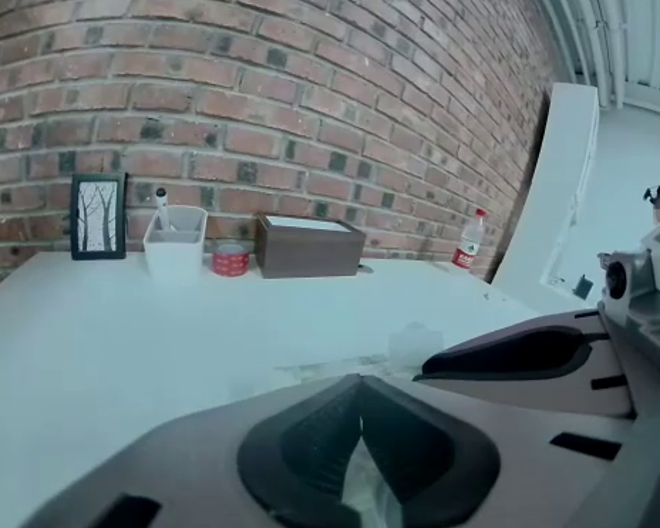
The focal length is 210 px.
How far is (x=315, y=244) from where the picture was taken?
1.250 ft

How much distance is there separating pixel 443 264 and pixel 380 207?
13.35 inches

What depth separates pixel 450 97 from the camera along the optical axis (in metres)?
0.489

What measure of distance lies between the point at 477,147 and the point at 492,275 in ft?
2.899

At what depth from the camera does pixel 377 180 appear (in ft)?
1.710

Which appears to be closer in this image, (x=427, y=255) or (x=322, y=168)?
(x=322, y=168)

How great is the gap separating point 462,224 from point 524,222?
19.48 inches

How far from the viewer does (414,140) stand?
0.511 meters

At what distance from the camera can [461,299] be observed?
1.500 feet

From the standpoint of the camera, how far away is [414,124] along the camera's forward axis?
1.606 feet

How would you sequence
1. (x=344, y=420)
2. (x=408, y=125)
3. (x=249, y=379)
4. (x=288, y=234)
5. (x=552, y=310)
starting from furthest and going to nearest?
(x=552, y=310) > (x=408, y=125) > (x=288, y=234) > (x=249, y=379) > (x=344, y=420)

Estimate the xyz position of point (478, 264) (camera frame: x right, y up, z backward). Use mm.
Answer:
(780, 4, -971)

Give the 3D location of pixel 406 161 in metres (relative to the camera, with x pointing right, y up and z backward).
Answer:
(0.201, 0.282, -0.530)

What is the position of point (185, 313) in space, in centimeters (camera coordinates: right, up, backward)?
(-18.4, -6.1, -24.7)

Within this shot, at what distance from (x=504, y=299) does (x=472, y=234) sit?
8.84 inches

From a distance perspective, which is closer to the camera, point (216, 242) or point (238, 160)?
point (238, 160)

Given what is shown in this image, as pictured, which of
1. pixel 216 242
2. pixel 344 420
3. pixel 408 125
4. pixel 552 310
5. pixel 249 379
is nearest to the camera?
pixel 344 420

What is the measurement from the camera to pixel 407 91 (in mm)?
439

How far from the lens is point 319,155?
0.437 metres

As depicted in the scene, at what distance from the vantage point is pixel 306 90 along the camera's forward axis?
364mm

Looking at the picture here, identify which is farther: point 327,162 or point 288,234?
point 327,162

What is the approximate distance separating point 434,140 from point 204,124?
579mm

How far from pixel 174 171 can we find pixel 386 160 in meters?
0.465
